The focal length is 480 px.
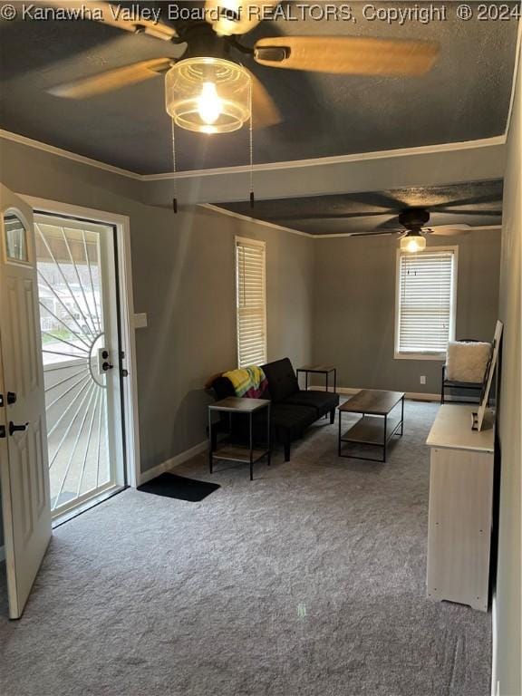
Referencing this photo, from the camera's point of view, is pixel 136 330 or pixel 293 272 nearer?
pixel 136 330

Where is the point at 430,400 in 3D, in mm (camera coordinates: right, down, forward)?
(2488, 763, 6961)

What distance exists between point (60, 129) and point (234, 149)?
1.07 metres

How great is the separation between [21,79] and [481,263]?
19.9ft

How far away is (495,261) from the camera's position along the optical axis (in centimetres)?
646

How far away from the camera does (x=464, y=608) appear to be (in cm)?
242

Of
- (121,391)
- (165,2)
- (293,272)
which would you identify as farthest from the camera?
(293,272)

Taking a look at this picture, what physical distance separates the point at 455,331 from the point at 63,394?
5404 mm

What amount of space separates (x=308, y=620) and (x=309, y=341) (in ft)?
18.1

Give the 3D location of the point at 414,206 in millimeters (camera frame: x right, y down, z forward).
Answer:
(1566, -1446, 4848)

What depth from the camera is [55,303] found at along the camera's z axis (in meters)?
3.40

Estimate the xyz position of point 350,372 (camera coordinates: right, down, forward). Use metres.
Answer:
(1.41, 0.39, 7.51)

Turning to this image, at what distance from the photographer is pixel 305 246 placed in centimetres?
723

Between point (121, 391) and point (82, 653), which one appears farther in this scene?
point (121, 391)

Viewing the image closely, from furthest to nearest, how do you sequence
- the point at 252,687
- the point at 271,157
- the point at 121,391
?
the point at 121,391 > the point at 271,157 > the point at 252,687

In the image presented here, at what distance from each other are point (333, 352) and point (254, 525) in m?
4.62

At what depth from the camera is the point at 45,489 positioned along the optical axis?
3.00 meters

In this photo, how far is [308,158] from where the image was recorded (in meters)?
3.34

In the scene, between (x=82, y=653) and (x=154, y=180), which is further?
(x=154, y=180)

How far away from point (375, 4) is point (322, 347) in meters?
6.25

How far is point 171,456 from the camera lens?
441 cm

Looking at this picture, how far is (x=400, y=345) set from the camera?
720 centimetres

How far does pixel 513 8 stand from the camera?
1585mm
